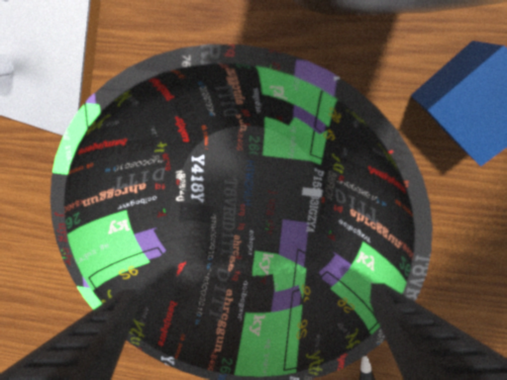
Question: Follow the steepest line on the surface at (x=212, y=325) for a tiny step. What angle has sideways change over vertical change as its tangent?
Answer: 32°

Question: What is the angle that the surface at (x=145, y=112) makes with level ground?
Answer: 58°

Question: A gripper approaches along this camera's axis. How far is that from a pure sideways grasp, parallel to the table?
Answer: 65°

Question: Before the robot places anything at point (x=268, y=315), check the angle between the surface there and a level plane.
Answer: 54°

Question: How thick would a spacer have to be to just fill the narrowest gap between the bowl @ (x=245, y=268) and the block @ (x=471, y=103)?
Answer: 2 cm

